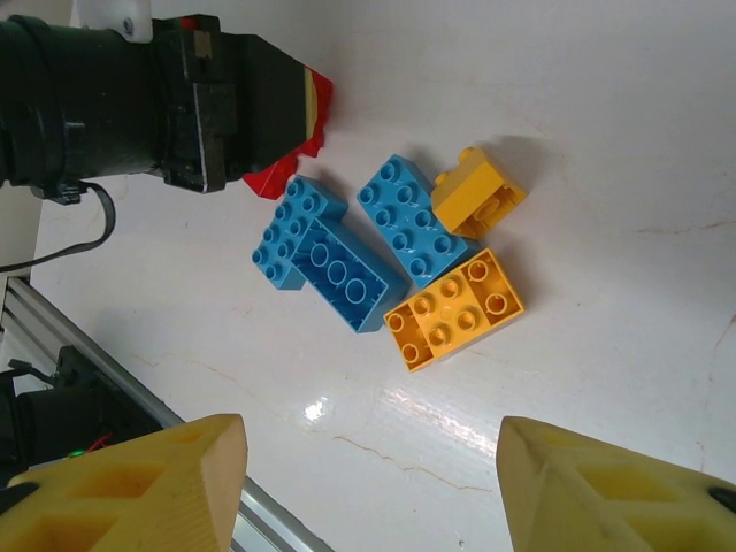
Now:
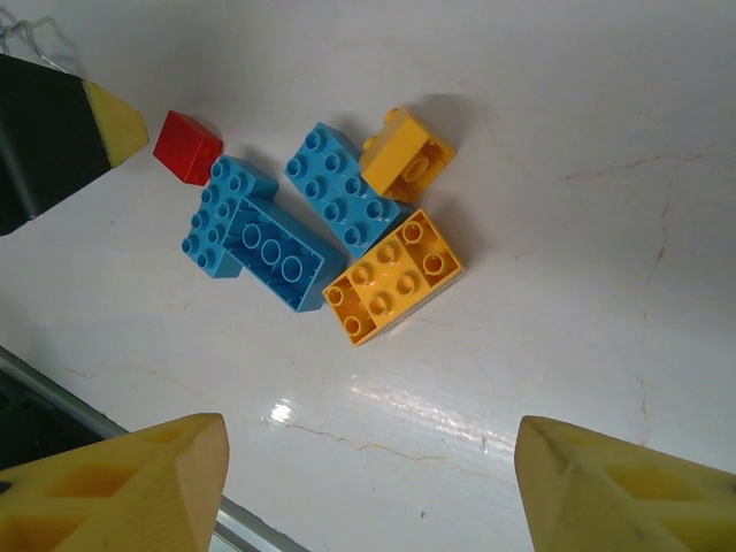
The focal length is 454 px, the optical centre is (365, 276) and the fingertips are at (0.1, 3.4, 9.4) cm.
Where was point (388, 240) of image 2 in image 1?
[452, 275]
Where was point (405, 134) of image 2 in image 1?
[479, 177]
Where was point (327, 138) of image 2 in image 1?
[401, 170]
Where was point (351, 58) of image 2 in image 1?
[431, 92]
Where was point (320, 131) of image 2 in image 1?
[395, 163]
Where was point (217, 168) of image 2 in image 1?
[293, 188]
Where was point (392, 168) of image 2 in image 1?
[464, 208]
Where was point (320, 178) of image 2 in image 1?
[391, 208]
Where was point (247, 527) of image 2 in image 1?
[288, 528]
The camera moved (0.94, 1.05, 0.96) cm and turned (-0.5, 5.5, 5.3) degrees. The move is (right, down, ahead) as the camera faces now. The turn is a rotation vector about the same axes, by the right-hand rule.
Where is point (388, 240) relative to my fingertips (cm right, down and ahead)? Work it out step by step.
In image 1: (452, 275)
Lens distortion: small
With the camera's turn undone = (452, 275) rotated by (0.5, -5.5, -5.3) degrees = (407, 265)
Shift in y = 265 - 240 = 25 px
Pixels from centre = 265 - 276 = -11 px
Depth = (focal length × move down - pixels from centre × move ahead) / shift = (454 × 1.05 - (-11) × 0.96) / 25 = (476.7 - (-10.56)) / 25 = 487.26 / 25 = 19.5 cm
Right of the camera = (x - centre x) × depth / focal length = (388 - 365) × 19.5 / 454 = 1.0 cm
Down from the camera = (y - centre y) × depth / focal length = (240 - 276) × 19.5 / 454 = -1.5 cm
Offset = (right, down, depth) - fingertips = (1.0, -1.5, 19.5) - (0.1, 3.4, 9.4) = (0.9, -4.9, 10.1) cm
Between the fingers? no
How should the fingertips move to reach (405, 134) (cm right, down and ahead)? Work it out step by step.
In image 1: (479, 177)
Lens distortion: small
With the camera's turn undone = (479, 177) rotated by (0.5, -5.5, -5.3) degrees = (424, 167)
Shift in y = 167 - 134 = 33 px
Pixels from centre = 167 - 276 = -109 px
Depth = (focal length × move down - pixels from centre × move ahead) / shift = (454 × 1.05 - (-109) × 0.96) / 33 = (476.7 - (-104.64)) / 33 = 581.34 / 33 = 17.6 cm
Right of the camera = (x - centre x) × depth / focal length = (405 - 365) × 17.6 / 454 = 1.6 cm
Down from the camera = (y - centre y) × depth / focal length = (134 - 276) × 17.6 / 454 = -5.5 cm
Offset = (right, down, depth) - fingertips = (1.6, -5.5, 17.6) - (0.1, 3.4, 9.4) = (1.5, -8.9, 8.2) cm
Between the fingers? no
